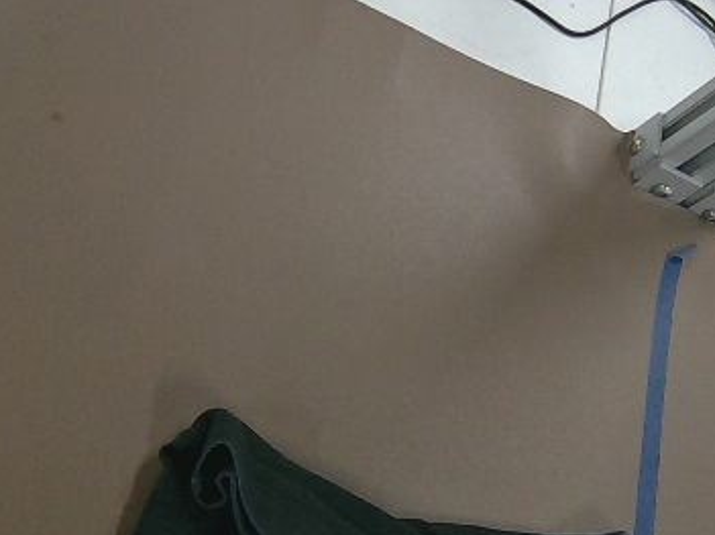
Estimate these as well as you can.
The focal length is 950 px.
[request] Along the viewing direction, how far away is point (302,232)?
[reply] 15.0 in.
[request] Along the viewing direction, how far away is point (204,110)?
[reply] 15.1 in.
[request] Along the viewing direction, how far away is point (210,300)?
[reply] 14.1 in.
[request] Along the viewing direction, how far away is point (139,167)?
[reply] 14.3 in.
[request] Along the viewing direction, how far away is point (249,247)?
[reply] 14.6 in.
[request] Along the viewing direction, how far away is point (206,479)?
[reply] 13.0 in.
